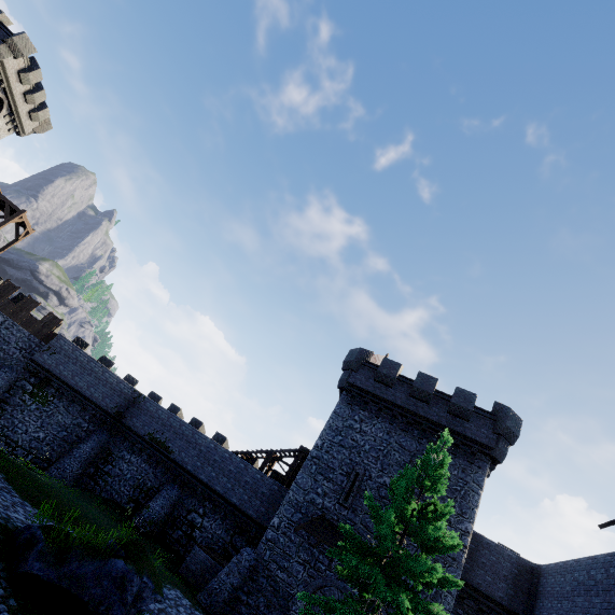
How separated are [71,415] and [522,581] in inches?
1291

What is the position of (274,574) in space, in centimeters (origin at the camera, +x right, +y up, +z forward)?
(-169, -1417, 1867)

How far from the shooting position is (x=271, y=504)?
23.6m

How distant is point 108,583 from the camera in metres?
10.3

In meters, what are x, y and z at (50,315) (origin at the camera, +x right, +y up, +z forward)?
(-21.24, -0.64, 29.50)

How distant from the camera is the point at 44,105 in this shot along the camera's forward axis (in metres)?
35.8

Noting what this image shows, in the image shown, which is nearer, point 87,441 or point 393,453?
point 393,453

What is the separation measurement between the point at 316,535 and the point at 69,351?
24.1 m

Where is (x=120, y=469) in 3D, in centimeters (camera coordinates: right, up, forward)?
(-1435, -1248, 2749)

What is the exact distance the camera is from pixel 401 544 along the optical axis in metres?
12.1

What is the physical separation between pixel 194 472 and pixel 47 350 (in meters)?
15.4

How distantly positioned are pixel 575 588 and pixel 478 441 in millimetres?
7346

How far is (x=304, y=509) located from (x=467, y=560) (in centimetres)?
962

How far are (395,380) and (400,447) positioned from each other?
4327 millimetres

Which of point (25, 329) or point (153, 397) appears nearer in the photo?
point (25, 329)

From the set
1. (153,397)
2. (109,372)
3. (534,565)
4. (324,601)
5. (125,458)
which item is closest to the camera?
(324,601)

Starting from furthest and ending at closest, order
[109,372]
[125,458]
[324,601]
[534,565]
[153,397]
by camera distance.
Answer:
[153,397] → [109,372] → [125,458] → [534,565] → [324,601]

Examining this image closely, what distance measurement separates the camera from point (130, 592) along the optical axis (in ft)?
34.3

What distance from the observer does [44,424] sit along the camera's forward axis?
2786 cm

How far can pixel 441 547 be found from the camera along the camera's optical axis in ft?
37.6

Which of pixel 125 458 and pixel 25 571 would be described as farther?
pixel 125 458

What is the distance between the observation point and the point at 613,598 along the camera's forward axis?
11562mm

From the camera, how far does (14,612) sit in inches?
341
